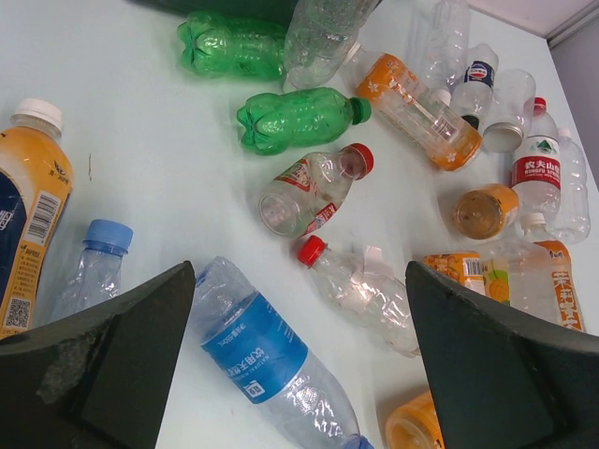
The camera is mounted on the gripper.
> Would the blue-labelled bottle at pixel [250, 341] have to shift left in the image to move horizontally toward the blue cap at pixel [103, 231]?
[A] yes [B] no
A
> Turn the picture a full 360 degrees. Is the blue cap at pixel [103, 231] now to the left or right of the blue-labelled bottle at pixel [250, 341]?
[A] right [B] left
B
